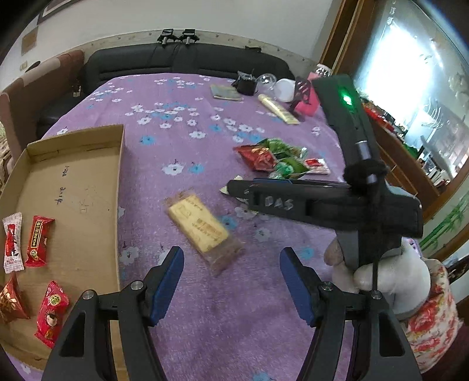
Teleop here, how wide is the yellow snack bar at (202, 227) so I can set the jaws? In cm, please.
3.7 cm
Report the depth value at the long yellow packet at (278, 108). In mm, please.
421 mm
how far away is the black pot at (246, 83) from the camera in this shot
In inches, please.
18.2 in
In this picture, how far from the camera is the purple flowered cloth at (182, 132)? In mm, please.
284 mm
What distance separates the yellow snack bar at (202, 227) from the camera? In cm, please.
17.7 cm
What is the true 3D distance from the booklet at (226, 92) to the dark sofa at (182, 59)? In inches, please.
39.8 in
